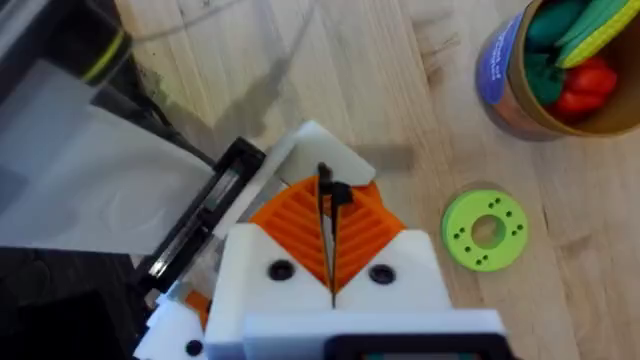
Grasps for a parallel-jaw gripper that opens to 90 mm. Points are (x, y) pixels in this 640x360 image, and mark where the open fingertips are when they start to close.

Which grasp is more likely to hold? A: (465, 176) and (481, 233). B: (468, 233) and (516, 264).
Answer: A

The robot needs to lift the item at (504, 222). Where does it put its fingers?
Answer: [[457, 271], [480, 228]]

